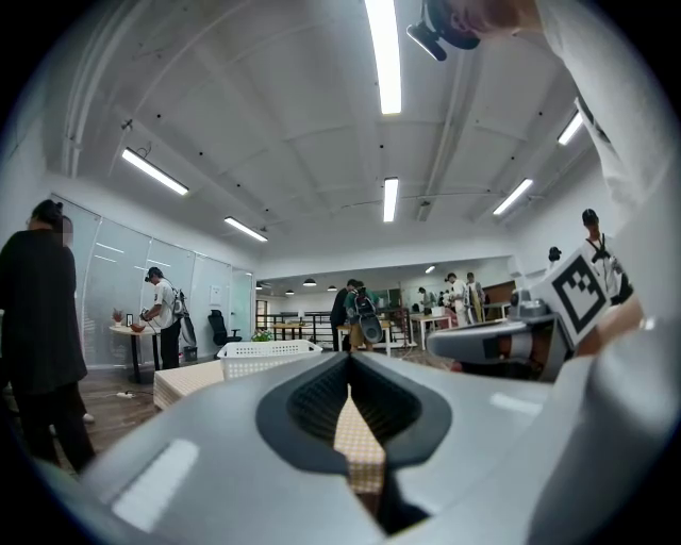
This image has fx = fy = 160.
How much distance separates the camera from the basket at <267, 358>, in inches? About 16.4 inches from the camera.
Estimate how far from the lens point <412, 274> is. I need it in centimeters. Estimated at 502.5 centimeters.
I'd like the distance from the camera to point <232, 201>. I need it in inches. Approximately 120.1 inches.
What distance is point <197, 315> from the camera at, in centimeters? Roughly 266.9 centimeters.
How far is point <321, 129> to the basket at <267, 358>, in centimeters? It comes to 281.5 centimeters.
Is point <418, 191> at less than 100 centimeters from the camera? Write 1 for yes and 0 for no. 0
